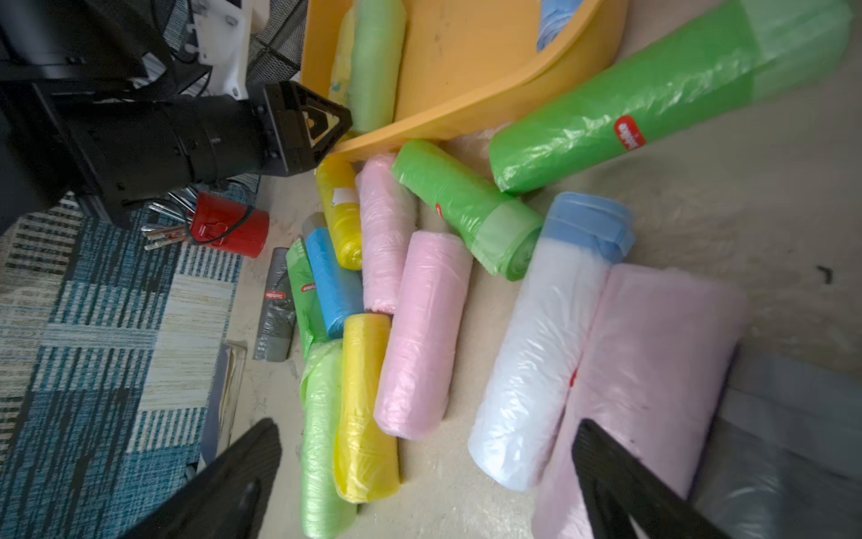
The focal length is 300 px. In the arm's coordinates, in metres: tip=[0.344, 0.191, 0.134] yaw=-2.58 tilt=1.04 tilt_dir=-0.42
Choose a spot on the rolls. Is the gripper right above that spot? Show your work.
Rolls: pixel (420, 326)
Going straight down, the gripper lands at: (540, 419)
Error right in the image ≈ -0.077 m
Error up in the image ≈ 0.050 m
Image right, in the arm's axes = (cos(yaw), sin(yaw)) = (cos(-2.58), sin(-2.58)) = (-0.846, -0.533)
Image up, in the arm's axes = (-sin(yaw), cos(yaw)) = (0.533, -0.846)
Move = error right · image right + error up · image up = -0.077 · (-0.846, -0.533) + 0.050 · (0.533, -0.846) = (0.092, -0.001) m
Target = tip + move = (0.344, 0.191) + (0.092, -0.001) = (0.436, 0.190) m
Distance to move = √(0.092² + (-0.001)²) = 0.092 m
Lined up (within 0.02 m)? 0.092 ≥ 0.02, so no
